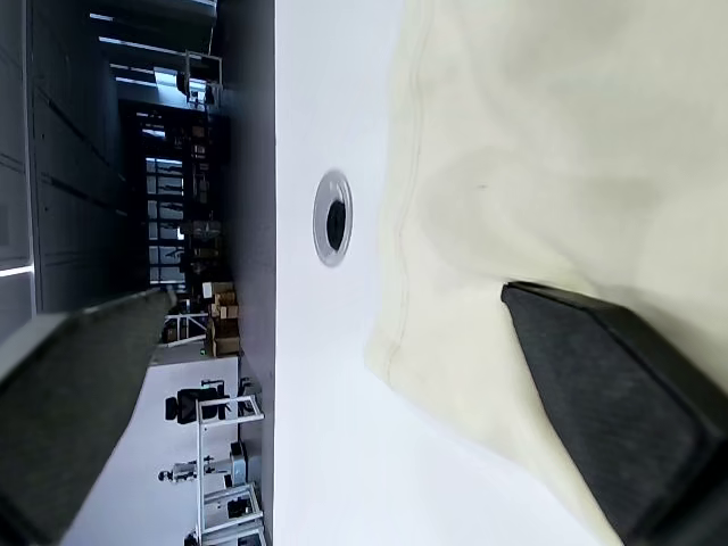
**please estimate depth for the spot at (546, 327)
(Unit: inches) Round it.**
3 inches

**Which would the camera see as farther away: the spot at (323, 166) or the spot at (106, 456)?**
The spot at (323, 166)

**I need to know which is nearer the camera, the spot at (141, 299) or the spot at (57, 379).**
The spot at (57, 379)

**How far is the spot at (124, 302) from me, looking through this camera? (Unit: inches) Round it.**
3 inches

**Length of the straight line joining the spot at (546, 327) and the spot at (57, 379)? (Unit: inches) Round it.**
4 inches

